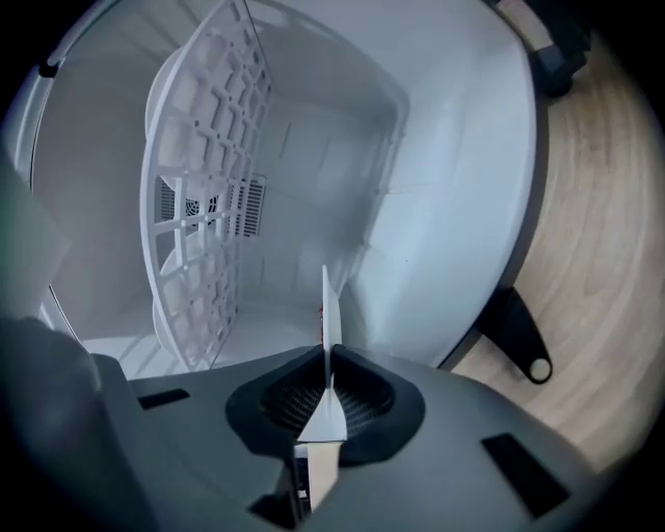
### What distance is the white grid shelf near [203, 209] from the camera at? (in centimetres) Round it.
11 centimetres

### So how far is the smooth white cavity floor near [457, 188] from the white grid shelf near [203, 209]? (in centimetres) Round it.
19 centimetres

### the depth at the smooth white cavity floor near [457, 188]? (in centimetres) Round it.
7 centimetres

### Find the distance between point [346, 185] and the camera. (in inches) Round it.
8 inches

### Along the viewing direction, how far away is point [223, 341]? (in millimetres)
190 millimetres

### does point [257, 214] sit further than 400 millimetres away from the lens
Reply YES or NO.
NO

